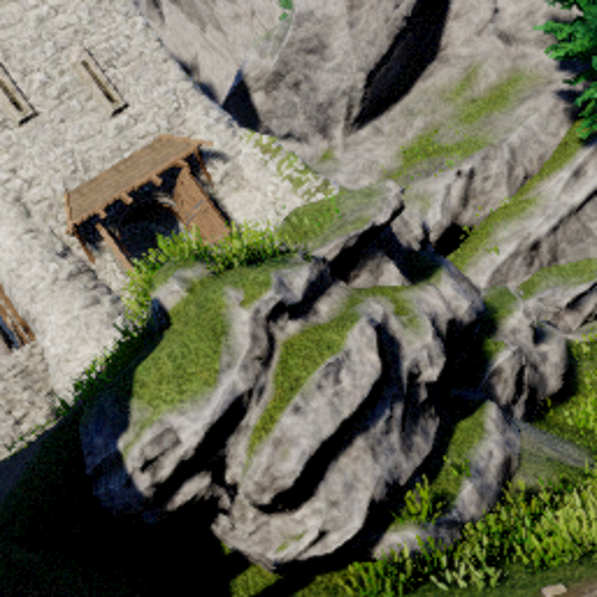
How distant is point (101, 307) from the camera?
2448cm

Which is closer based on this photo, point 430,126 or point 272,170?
point 272,170

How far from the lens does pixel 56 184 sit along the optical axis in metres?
25.5

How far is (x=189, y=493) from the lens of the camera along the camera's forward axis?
11332 millimetres

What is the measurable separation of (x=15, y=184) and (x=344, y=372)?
57.7ft

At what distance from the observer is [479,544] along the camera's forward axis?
12107 mm

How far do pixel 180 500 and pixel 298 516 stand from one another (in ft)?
6.05

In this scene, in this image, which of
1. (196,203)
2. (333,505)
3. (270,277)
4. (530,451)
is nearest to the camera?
(333,505)

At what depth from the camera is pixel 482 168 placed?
1244 inches

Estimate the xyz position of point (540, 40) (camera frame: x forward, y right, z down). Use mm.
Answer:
(34528, 9436, -10404)

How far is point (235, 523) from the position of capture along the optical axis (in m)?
11.7

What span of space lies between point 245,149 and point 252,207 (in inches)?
86.5

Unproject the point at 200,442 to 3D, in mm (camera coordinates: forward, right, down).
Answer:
(10885, -1472, 2156)

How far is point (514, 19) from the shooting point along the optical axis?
3512cm

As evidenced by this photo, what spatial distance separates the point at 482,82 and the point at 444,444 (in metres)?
24.2

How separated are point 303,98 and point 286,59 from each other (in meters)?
1.95

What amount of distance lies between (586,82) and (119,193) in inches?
758

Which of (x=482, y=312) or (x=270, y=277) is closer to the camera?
(x=270, y=277)

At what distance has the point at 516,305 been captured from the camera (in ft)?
65.3

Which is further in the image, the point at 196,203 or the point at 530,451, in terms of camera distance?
the point at 196,203

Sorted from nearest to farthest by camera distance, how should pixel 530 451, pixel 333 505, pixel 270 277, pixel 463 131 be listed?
pixel 333 505 → pixel 270 277 → pixel 530 451 → pixel 463 131

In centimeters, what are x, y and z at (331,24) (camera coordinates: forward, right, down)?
(3466, 107, -1180)

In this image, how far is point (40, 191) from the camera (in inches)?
991
